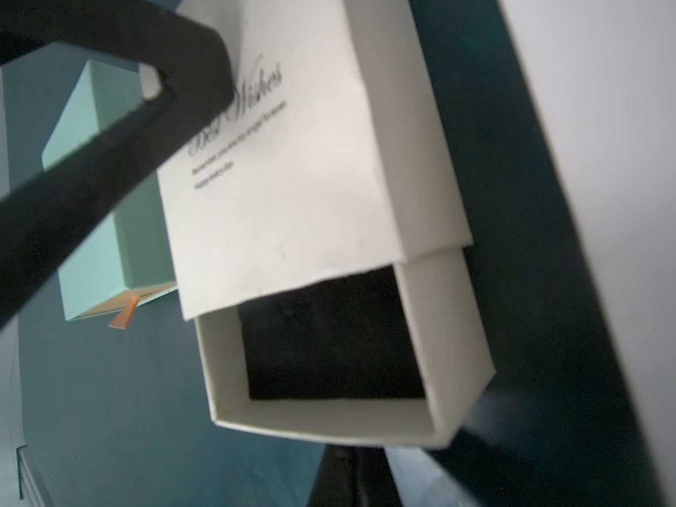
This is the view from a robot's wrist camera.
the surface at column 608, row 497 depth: 0.073 meters.
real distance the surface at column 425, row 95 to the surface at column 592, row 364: 0.068 meters.
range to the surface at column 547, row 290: 0.077 meters.
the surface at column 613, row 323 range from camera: 0.069 meters.
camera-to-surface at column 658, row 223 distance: 0.063 meters.
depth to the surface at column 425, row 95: 0.080 meters.
